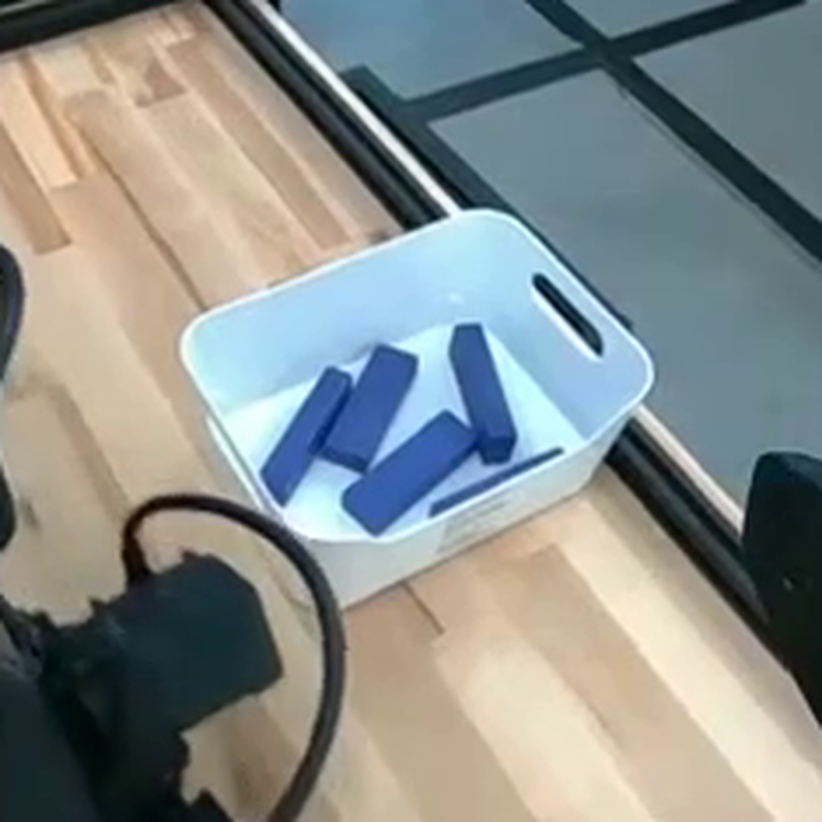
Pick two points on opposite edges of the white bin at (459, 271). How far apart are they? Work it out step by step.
Physical size ≈ 15.0 cm
Opposite edges: (360, 256), (496, 528)
Size in the image = √((496 − 360)² + (528 − 256)²) = 304 px
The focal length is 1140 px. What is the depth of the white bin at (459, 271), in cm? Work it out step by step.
Distance from the camera = focal length × physical size / size in the image = 1140 × 15.0 / 304 = 56.2 cm
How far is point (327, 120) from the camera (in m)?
0.758
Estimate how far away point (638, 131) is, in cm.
206.0
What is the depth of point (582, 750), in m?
0.493
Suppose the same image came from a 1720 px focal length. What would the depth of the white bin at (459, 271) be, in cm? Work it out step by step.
Distance from the camera = focal length × physical size / size in the image = 1720 × 15.0 / 304 = 84.9 cm
